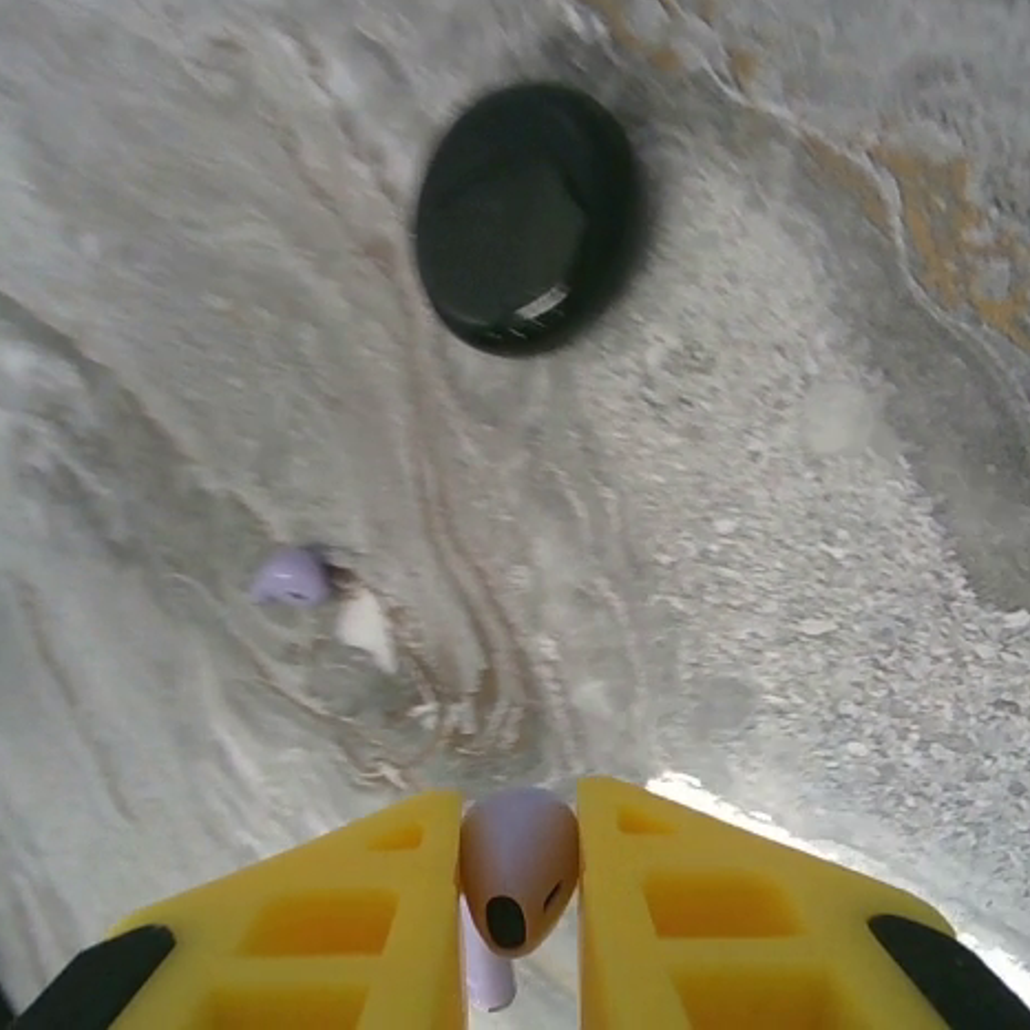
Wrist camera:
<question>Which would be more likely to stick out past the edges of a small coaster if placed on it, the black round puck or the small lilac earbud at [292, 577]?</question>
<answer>The black round puck</answer>
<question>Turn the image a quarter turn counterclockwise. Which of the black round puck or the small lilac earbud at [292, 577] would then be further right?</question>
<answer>The small lilac earbud</answer>
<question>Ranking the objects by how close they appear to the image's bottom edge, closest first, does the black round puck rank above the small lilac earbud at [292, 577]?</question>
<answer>No</answer>
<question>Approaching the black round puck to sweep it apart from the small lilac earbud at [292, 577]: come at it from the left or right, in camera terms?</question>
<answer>Left</answer>
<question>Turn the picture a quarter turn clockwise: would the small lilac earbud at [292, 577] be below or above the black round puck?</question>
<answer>Above</answer>
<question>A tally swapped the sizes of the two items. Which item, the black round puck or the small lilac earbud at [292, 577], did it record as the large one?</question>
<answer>The small lilac earbud</answer>
